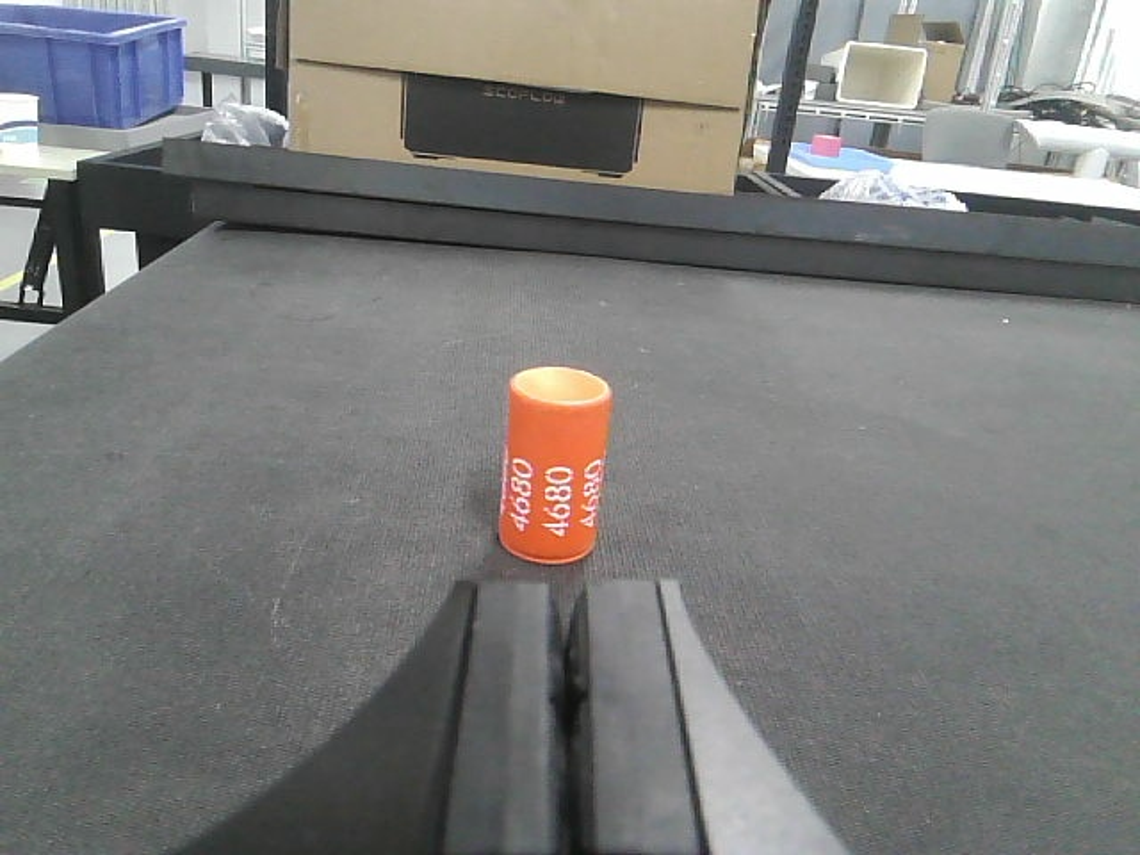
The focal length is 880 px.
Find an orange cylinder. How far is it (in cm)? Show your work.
Location: (554, 464)
Endpoints: (546, 564), (562, 367)
Size in the image = sqrt((562 - 546)^2 + (564 - 367)^2) = 198 px
Physical size: about 8.9 cm
Depth = focal length * physical size / size in the image = 880 * 8.9 / 198 = 39.6 cm
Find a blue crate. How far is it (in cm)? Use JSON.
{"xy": [88, 63], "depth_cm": 131.4}
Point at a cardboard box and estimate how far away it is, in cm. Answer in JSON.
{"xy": [524, 81], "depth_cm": 86.9}
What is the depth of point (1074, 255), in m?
0.938
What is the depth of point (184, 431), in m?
0.483
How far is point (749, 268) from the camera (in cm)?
92.8
